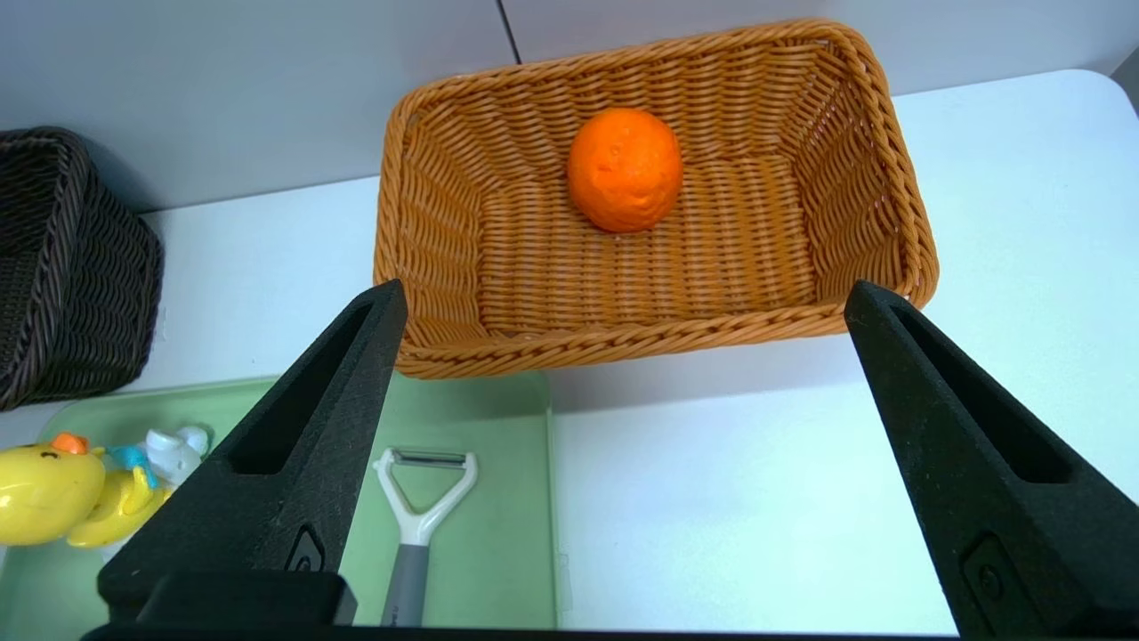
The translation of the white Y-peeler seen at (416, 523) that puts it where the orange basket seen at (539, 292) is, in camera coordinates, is 72 mm to the right, 143 mm up and 42 mm forward.
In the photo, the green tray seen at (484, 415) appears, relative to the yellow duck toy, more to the right.
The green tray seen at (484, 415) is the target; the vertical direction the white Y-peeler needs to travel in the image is up.
